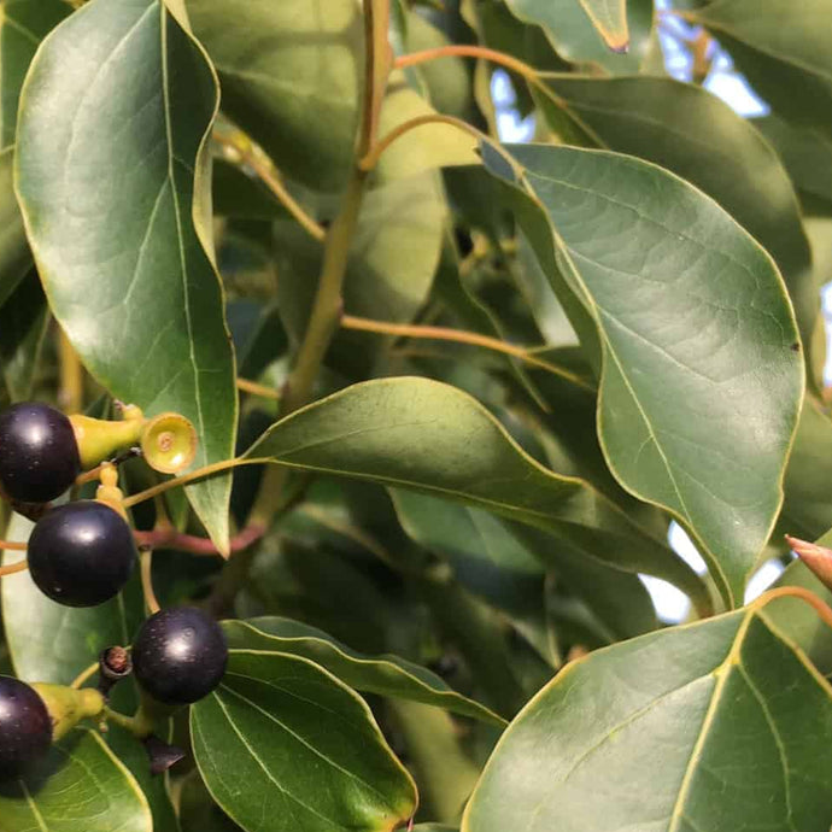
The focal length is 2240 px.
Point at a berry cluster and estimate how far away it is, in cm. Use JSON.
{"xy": [69, 579], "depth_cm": 17.8}
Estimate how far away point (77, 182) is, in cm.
19.2
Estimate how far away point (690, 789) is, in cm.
16.7
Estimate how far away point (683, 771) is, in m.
0.169
